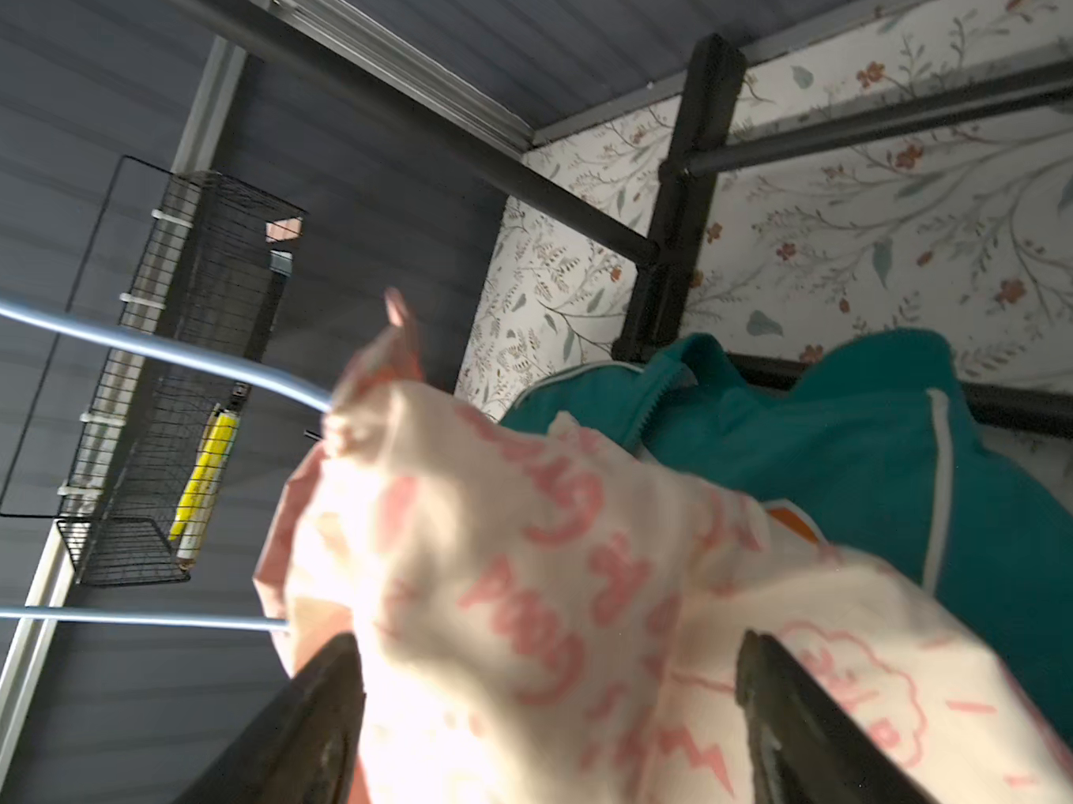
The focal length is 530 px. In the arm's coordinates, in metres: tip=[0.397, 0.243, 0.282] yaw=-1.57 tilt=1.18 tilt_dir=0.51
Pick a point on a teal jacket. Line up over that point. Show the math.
Teal jacket: pixel (852, 446)
Where the gripper would land: (1000, 664)
Offset right in the image ≈ 0.006 m (measured parallel to the ground, though from here the point appears left of the landing spot)
Offset up in the image ≈ 0.068 m
Image right, in the arm's axes = (cos(yaw), sin(yaw)) = (cos(-1.57), sin(-1.57)) = (0.001, -1.000)
Image up, in the arm's axes = (-sin(yaw), cos(yaw)) = (1.000, 0.001)
Move = offset right · image right + offset up · image up = 0.006 · (0.001, -1.000) + 0.068 · (1.000, 0.001) = (0.068, -0.006) m
New position = tip + move = (0.397, 0.243) + (0.068, -0.006) = (0.465, 0.237) m
Distance to move = √(0.068² + (-0.006)²) = 0.068 m
Lined up to begin with (within 0.02 m)? 0.068 ≥ 0.02, so no
